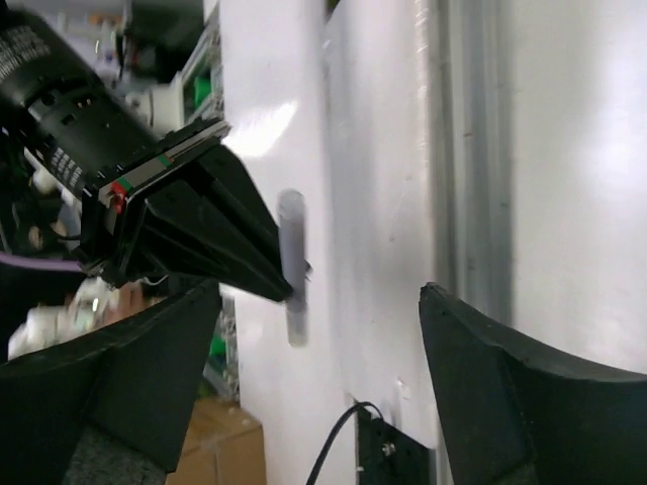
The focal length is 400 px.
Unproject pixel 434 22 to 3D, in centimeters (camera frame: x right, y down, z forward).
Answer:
(7.7, -16.4, 29.8)

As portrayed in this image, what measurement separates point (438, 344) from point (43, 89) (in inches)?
8.57

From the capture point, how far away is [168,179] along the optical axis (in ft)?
0.604

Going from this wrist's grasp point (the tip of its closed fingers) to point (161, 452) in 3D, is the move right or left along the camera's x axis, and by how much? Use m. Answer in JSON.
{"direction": "left", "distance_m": 0.039}

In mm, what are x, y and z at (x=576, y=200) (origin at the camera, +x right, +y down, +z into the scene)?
(135, -22, 218)

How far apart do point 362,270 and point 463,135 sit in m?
0.160

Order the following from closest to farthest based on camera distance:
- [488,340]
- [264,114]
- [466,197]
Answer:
[488,340] → [466,197] → [264,114]

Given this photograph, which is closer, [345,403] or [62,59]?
[62,59]

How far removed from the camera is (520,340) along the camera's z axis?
0.090 m

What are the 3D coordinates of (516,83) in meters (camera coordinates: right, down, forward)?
(0.114, -0.097, 0.244)

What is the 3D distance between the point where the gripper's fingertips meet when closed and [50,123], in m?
0.159

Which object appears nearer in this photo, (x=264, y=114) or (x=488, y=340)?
(x=488, y=340)

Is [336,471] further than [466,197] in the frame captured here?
Yes

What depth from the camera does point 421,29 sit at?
300 millimetres

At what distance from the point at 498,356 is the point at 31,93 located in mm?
233

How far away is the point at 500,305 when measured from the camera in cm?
26.4

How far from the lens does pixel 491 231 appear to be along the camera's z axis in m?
0.268

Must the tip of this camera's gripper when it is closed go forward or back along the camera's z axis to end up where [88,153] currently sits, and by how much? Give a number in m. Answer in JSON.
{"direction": "forward", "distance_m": 0.043}

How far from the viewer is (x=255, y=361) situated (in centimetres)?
66.6

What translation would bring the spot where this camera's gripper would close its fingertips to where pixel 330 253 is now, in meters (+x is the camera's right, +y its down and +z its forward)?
(0.003, -0.004, 0.293)

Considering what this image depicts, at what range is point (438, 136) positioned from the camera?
0.990ft

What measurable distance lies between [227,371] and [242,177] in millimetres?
658

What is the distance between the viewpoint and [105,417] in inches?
3.08

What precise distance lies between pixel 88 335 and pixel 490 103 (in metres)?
0.261

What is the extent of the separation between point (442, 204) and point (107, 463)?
26.9cm

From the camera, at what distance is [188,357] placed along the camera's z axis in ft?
0.400

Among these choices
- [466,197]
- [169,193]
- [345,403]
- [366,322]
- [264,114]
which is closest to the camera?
[169,193]
